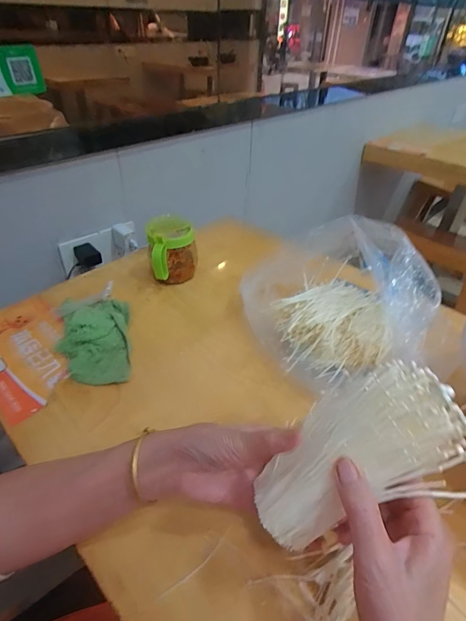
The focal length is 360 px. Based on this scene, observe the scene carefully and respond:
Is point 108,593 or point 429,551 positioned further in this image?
point 108,593

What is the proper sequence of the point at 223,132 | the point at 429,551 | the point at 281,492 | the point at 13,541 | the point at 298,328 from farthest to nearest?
the point at 223,132 > the point at 298,328 > the point at 13,541 > the point at 281,492 > the point at 429,551

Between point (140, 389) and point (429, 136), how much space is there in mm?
1763

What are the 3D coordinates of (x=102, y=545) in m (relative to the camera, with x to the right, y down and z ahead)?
(-0.116, 0.209, 0.318)

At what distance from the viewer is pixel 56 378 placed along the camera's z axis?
45.9 centimetres

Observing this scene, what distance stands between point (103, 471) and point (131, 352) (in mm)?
214

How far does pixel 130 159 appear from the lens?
76.2 centimetres

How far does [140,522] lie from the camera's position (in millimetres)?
335

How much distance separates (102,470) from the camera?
300 mm

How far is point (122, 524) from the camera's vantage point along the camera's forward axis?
0.333 meters

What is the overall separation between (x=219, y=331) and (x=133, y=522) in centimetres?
27.2

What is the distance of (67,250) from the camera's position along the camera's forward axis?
0.722 m

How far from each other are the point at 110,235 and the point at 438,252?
1.424m

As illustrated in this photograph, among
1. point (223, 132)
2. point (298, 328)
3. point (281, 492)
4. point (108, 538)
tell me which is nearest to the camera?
point (281, 492)

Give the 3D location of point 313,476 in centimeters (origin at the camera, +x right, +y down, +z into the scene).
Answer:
(5.5, 11.3, 24.4)

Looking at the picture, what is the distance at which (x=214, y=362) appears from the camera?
0.483 m

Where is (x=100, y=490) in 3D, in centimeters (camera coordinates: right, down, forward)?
(-11.0, 14.9, 29.5)

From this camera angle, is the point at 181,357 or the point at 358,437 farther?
the point at 181,357

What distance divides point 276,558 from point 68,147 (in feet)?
2.239

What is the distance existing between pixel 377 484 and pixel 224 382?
248mm

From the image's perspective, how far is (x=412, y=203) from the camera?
2.058 m

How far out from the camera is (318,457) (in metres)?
0.248
